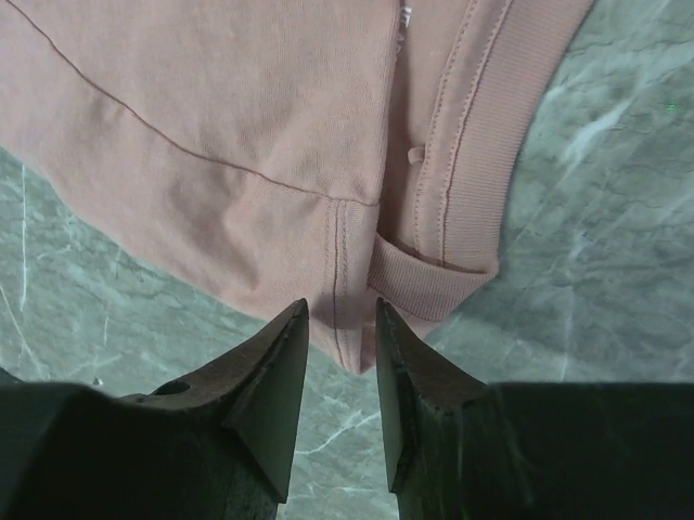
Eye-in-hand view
Prompt: The marble at x=589, y=302 stays put; if you carried the fabric at x=280, y=152 there, would you move it right or left across the image?
a) right b) left
Response: a

Prompt: With respect to the fabric at x=280, y=152, does the marble at x=589, y=302 appear down or up in the frame?
a) down b) up
Response: a

